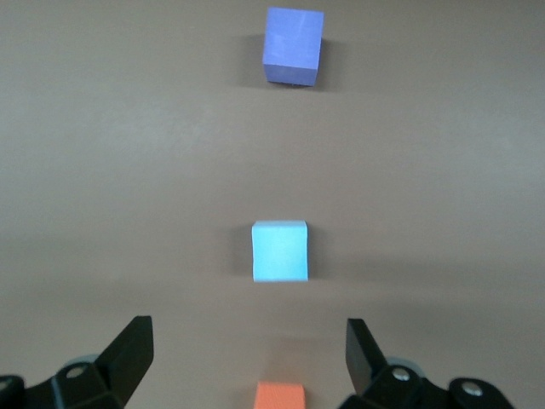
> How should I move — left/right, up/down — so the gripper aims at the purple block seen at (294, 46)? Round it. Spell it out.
Three centimetres to the right and twenty-one centimetres up.
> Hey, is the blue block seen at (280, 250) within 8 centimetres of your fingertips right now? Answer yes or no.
No.
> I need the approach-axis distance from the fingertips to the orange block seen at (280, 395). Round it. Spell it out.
Twenty-three centimetres.
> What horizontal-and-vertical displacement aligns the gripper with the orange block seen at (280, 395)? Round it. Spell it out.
Two centimetres to the right and twenty-one centimetres down.
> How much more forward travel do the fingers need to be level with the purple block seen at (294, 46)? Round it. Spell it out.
Twenty-one centimetres.
